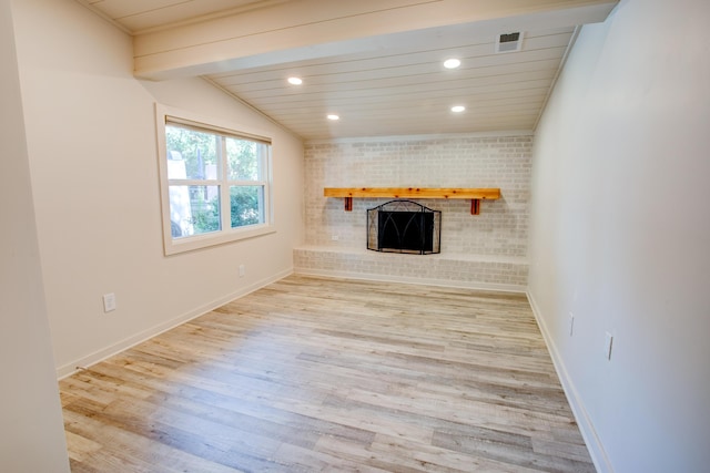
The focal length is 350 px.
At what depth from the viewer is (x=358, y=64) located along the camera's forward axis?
9.99ft

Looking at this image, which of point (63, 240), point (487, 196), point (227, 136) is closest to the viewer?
point (63, 240)

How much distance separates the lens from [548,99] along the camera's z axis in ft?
11.3

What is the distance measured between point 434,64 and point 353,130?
2.13m

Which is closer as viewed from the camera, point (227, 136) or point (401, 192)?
point (227, 136)

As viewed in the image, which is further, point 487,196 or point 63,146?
point 487,196

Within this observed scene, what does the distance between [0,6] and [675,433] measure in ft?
7.35

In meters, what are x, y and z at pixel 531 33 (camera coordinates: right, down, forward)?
(1.24, -1.42, 2.44)

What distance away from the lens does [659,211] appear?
47.8 inches

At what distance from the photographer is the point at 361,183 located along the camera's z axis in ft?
17.9

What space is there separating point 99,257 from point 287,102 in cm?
249

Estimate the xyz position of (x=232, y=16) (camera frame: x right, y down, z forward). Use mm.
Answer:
(-820, -1478, 2342)

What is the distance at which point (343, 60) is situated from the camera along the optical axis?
2.98m

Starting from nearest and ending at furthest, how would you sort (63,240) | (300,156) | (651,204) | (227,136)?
(651,204)
(63,240)
(227,136)
(300,156)

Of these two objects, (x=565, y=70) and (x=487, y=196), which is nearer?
(x=565, y=70)

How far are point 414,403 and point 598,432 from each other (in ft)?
3.04

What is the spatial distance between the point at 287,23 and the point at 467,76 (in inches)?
67.8

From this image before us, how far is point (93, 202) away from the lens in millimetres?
2539

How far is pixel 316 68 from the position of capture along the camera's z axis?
10.3ft

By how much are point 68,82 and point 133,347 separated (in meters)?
2.01

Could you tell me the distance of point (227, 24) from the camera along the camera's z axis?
2.36 m

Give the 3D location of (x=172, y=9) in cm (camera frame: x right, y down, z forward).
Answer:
(-122, -152, 234)

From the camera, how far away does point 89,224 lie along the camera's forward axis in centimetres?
252
